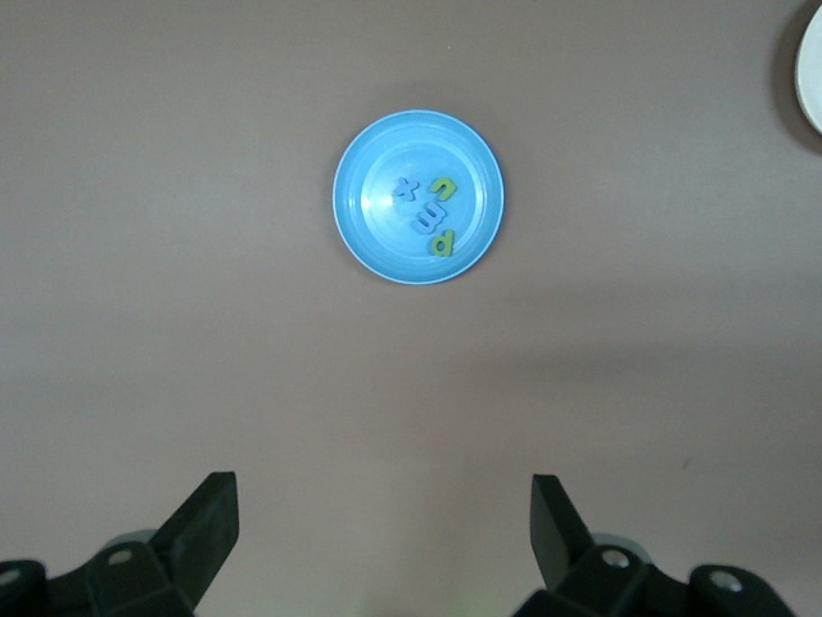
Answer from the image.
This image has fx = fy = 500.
<question>Compared to 40 centimetres, is the blue plate wider?</question>
<answer>No.</answer>
<question>Estimate the distance between the camera and the blue plate. Use centimeters. Number only.</question>
<answer>59</answer>
